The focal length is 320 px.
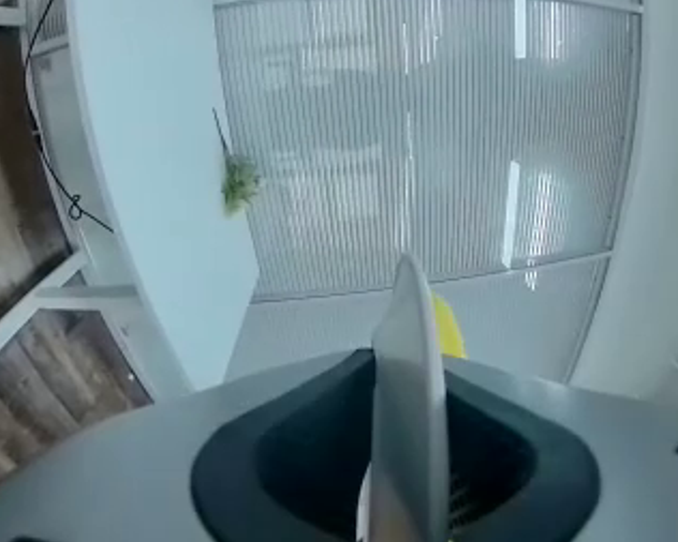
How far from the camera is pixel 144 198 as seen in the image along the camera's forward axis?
0.526 m

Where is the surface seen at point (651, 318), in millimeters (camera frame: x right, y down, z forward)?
(1897, 401, 1510)

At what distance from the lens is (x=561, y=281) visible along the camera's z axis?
1.329 metres

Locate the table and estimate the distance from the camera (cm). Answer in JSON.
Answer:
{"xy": [140, 82], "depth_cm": 47.5}

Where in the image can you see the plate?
(404, 427)

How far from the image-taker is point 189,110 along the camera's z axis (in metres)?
0.670

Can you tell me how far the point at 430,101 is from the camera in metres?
0.903

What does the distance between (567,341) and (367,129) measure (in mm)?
1600

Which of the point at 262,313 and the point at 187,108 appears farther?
the point at 262,313

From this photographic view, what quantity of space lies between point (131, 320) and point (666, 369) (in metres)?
3.596

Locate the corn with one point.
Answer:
(443, 328)

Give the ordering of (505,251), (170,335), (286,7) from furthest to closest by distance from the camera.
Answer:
(505,251) → (286,7) → (170,335)

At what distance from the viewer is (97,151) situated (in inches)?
15.76

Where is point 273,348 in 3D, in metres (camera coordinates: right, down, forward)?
(-0.290, 0.345, 1.464)

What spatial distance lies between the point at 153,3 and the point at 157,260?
0.496 meters

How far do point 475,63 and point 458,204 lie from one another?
0.503m

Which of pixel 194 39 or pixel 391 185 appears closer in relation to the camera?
pixel 194 39

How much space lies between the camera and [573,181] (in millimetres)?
1058

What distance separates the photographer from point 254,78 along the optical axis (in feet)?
2.832

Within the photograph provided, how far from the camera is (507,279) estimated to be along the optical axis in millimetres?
1299
